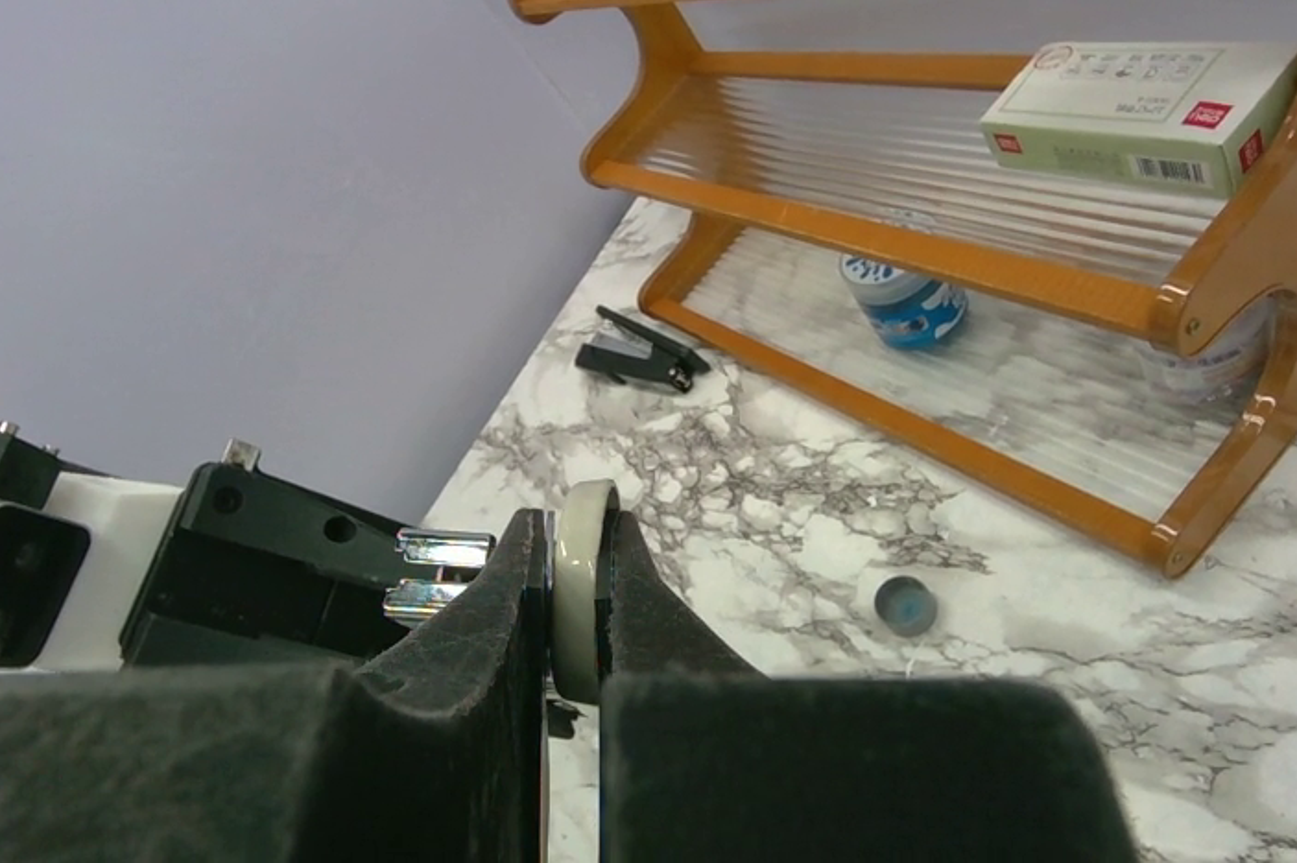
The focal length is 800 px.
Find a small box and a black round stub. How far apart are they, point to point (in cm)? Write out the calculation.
Small box: pixel (1148, 115), depth ≈ 32.7 cm
Black round stub: pixel (904, 600), depth ≈ 46.5 cm
Gap in the image plane ≈ 23.6 cm
Depth gap = 46.5 - 32.7 = 13.8 cm
Distance = √(gap in the image plane² + depth gap²) = √(23.6² + 13.8²) = 27.3 cm
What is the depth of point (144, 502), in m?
0.219
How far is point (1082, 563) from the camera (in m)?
0.429
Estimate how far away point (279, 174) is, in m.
0.737
